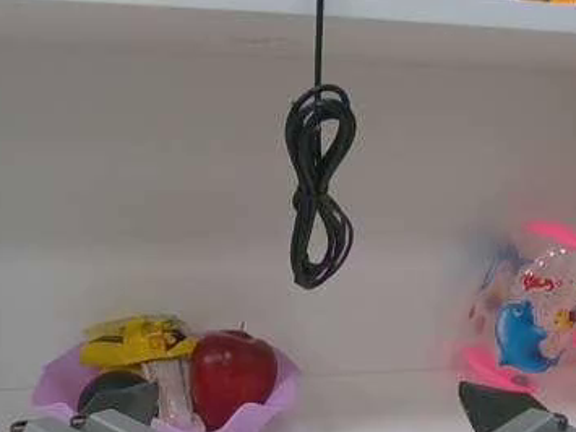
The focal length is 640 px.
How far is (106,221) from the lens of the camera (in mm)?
608

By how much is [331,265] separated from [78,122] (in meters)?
0.298

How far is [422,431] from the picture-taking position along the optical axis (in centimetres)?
55.6

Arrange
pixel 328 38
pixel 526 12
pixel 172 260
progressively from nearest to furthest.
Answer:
pixel 526 12 < pixel 328 38 < pixel 172 260

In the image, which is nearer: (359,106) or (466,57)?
(466,57)

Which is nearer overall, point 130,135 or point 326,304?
point 130,135

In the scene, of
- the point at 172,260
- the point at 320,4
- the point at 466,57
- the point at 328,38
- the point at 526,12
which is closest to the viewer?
the point at 320,4

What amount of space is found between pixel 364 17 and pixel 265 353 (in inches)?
11.28

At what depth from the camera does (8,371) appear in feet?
2.008

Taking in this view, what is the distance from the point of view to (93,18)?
0.417 metres

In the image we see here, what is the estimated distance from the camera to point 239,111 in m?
0.617

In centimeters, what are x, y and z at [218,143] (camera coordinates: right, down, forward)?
(-6.8, -6.9, 61.8)

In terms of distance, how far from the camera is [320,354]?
0.675 meters

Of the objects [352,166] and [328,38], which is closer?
[328,38]

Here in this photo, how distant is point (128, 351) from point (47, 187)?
0.178 metres

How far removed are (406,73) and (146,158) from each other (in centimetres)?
26.9

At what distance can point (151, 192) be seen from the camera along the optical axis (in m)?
0.612

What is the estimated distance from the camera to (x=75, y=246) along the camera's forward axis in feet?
1.988

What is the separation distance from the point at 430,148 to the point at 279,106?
164mm

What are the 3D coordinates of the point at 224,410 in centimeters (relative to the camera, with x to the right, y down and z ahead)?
(-5.2, 16.0, 51.7)

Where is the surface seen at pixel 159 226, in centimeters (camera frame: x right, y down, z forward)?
(-12.5, 1.1, 61.9)

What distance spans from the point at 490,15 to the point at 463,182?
288mm

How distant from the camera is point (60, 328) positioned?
61.6cm
